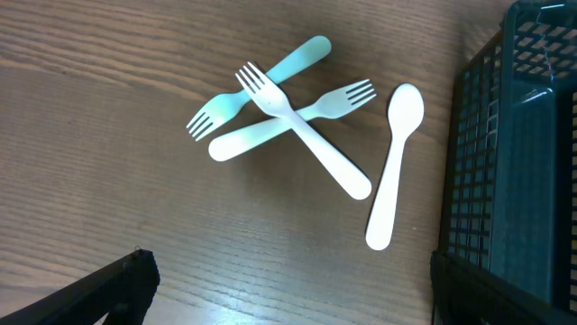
Prompt: What forward advance puts the fingertips level with the pale teal plastic fork at (223, 106)?
A) 19.2 cm
B) 12.2 cm
Response: A) 19.2 cm

Prompt: What's the sideways correction so the jaws line up with the basket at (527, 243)?
A) 21.6 cm to the right
B) 21.6 cm to the left
Response: A) 21.6 cm to the right

Prompt: How far should I advance the hand so its fingertips are level with the spoon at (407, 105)?
A) 2.6 cm
B) 5.1 cm
C) 20.5 cm
D) 10.3 cm
Response: C) 20.5 cm

Prompt: How far to the side of the end effector does the spoon lie?
A) 11.3 cm to the left
B) 11.3 cm to the right
Response: B) 11.3 cm to the right

